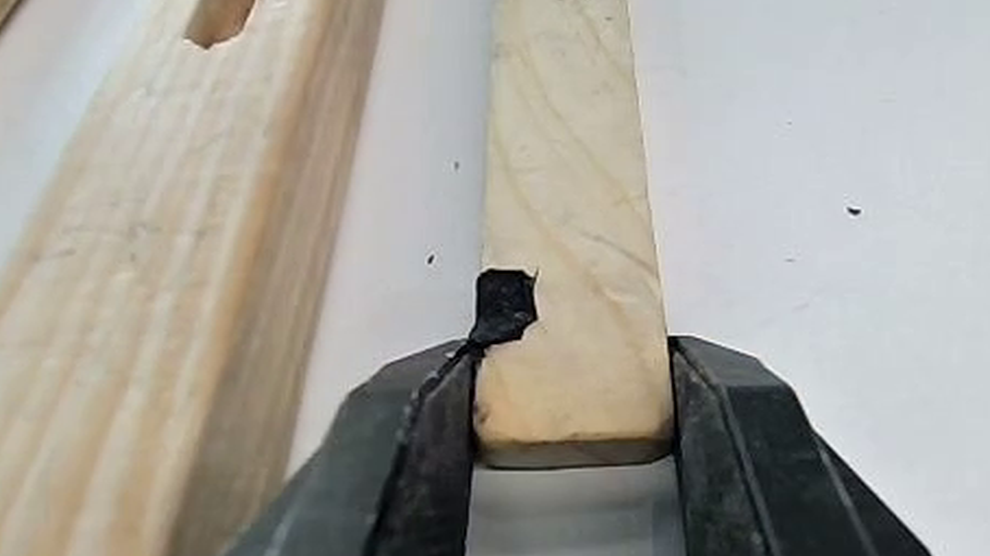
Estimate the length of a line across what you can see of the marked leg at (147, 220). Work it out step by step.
Real span ≈ 4.8 cm
Endpoints: (56, 171), (317, 311)
Span in pixels = √((317 - 56)² + (311 - 171)²) = 296 px
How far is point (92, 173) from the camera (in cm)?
10.8
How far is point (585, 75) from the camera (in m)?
0.124
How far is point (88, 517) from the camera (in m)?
0.076
